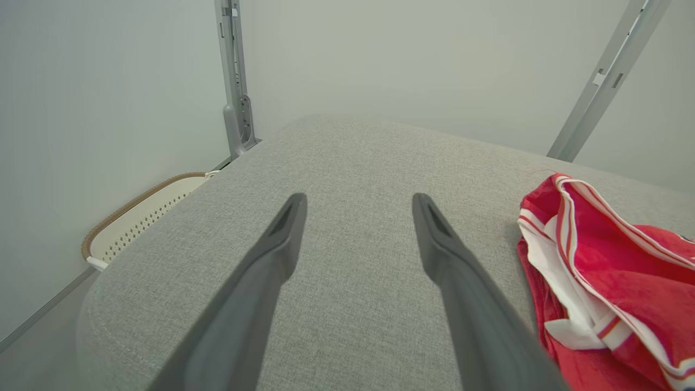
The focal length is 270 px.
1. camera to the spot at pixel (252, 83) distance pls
Roughly 34.0 inches
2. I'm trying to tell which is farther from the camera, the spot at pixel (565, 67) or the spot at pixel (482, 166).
The spot at pixel (565, 67)
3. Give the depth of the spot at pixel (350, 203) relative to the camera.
Roughly 11.4 inches
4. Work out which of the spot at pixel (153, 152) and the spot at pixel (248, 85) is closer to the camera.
The spot at pixel (153, 152)
